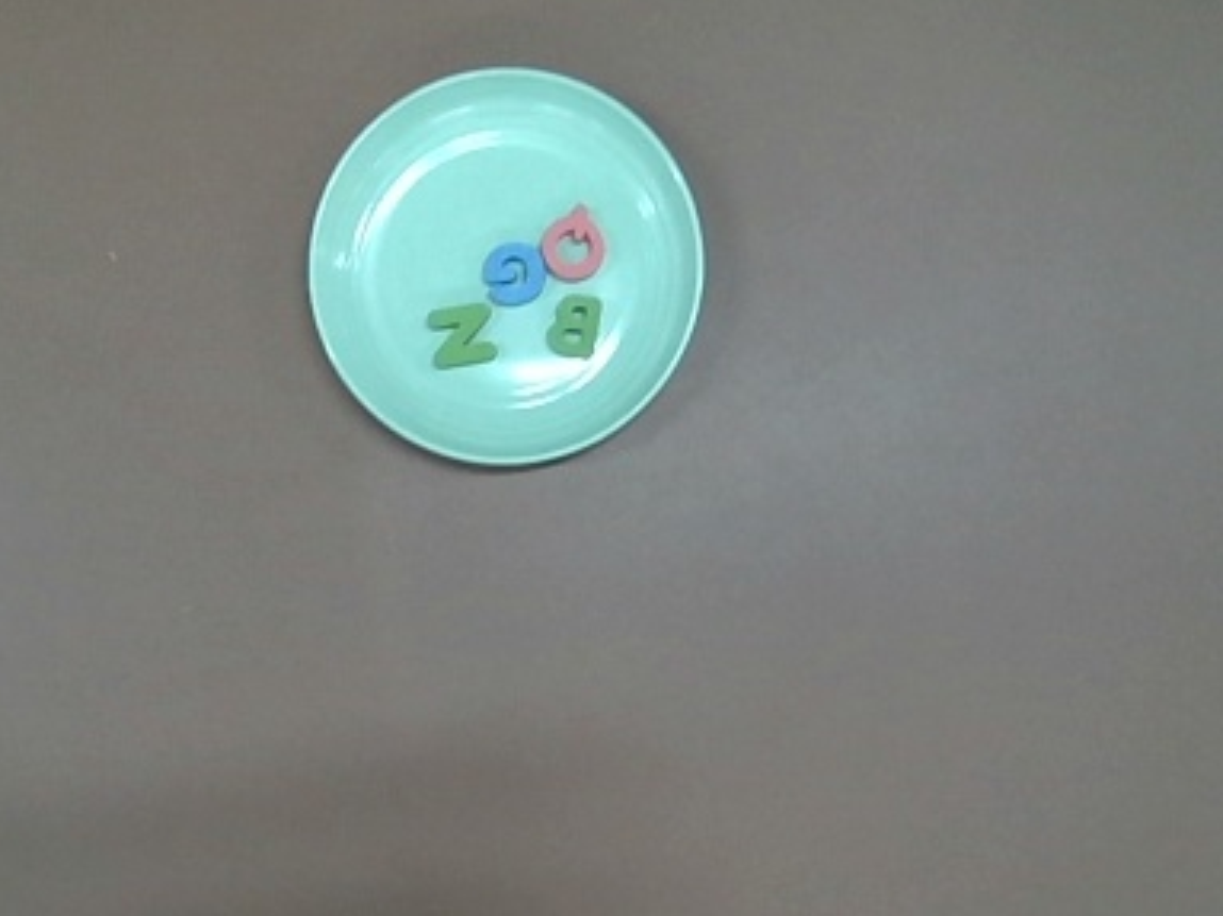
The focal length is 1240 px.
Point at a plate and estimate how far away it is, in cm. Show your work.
Pixel: (506, 240)
Opposite edges: (311, 268), (704, 268)
Size in the image = 704 - 311 = 393 px
Real size ~ 19.8 cm
Depth = focal length * real size / size in the image = 1240 * 19.8 / 393 = 62.5 cm
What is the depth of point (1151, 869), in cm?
63.4
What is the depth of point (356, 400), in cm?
64.7
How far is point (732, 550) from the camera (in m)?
0.640
